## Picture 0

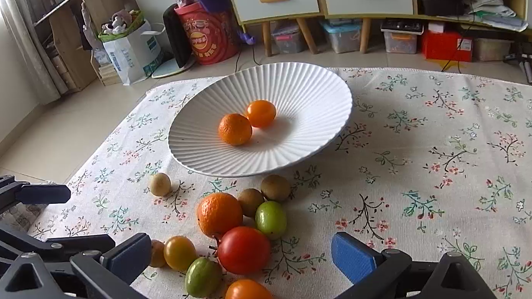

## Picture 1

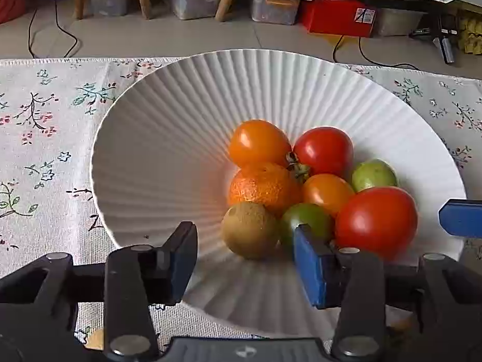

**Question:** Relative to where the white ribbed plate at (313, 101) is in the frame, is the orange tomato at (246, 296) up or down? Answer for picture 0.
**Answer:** Down

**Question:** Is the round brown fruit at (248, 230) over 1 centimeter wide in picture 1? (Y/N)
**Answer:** Y

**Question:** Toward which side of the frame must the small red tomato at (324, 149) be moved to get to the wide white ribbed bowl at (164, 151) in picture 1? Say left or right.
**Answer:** Left

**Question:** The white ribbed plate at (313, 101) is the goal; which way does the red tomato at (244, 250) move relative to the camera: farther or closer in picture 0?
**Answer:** Farther

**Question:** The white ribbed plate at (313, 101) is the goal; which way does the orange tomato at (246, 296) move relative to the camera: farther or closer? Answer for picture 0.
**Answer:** Farther

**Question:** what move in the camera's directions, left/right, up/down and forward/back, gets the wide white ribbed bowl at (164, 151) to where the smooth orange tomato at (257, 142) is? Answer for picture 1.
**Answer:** Right 5.3 centimeters; up 0.5 centimeters; forward 0.3 centimeters

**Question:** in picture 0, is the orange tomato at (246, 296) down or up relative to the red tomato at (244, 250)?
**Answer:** Down

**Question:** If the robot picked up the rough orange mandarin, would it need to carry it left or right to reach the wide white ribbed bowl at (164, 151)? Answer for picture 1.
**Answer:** Left

